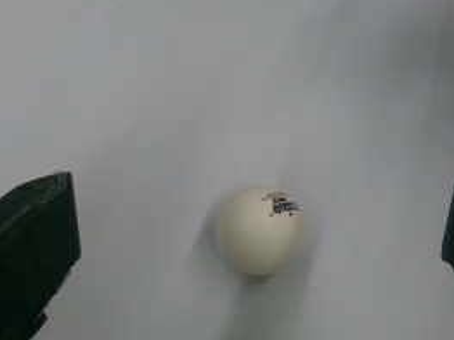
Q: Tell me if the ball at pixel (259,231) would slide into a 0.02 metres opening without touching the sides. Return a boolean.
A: false
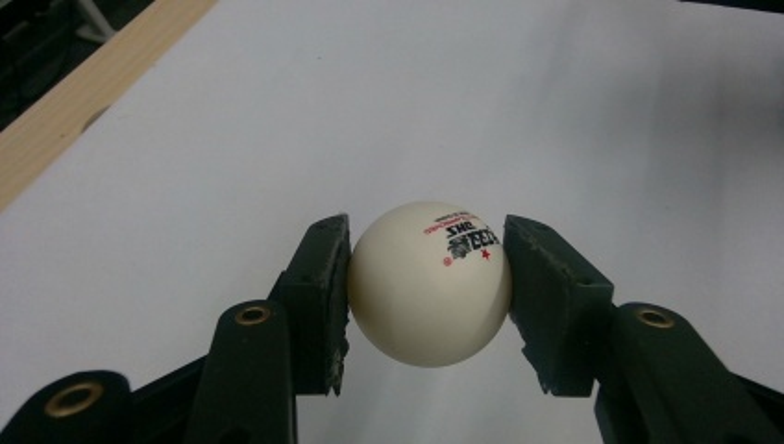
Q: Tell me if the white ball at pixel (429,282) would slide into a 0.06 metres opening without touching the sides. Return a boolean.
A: true
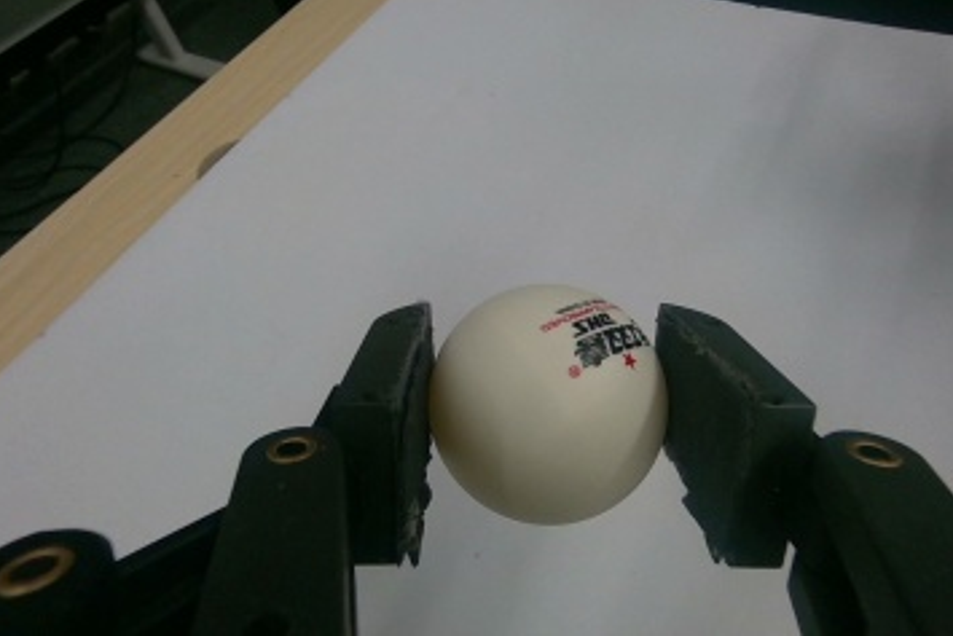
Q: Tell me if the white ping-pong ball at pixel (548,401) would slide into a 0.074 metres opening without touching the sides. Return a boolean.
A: true
